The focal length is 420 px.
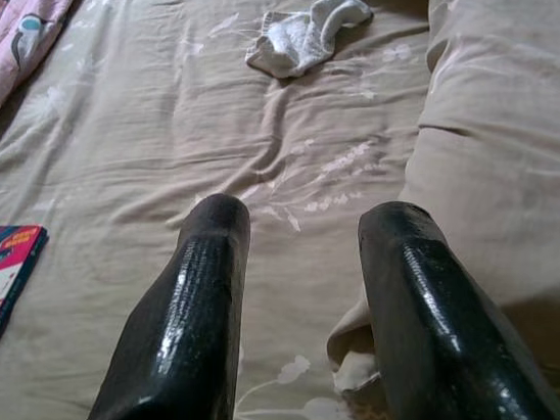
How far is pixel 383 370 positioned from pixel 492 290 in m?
0.22

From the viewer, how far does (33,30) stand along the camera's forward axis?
2.336ft

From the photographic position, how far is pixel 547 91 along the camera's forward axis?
0.35 m

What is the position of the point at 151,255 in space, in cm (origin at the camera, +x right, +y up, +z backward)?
(-14.3, -5.1, -45.4)

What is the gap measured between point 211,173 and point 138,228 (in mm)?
111

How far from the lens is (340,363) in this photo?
0.34m

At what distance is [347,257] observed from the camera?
1.374ft

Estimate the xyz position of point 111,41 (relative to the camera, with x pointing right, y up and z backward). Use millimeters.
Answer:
(-311, 312, -732)

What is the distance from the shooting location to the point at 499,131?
33.7 cm

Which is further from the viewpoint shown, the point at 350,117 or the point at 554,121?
the point at 350,117

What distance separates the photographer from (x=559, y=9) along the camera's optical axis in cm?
42.0

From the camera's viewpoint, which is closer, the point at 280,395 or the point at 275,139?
the point at 280,395

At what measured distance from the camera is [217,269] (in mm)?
67

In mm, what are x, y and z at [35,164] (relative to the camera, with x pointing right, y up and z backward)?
(-348, 65, -567)

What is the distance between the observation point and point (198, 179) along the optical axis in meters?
0.51

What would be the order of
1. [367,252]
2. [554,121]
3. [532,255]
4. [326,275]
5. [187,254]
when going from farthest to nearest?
1. [326,275]
2. [554,121]
3. [532,255]
4. [367,252]
5. [187,254]

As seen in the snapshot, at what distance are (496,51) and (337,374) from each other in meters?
0.35

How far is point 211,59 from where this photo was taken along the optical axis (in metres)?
0.66

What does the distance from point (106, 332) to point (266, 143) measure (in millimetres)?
291

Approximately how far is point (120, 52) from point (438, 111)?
57.3 cm

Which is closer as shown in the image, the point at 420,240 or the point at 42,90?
the point at 420,240

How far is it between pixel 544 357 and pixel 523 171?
0.13 m

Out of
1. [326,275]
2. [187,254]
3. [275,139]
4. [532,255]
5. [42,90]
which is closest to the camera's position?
[187,254]
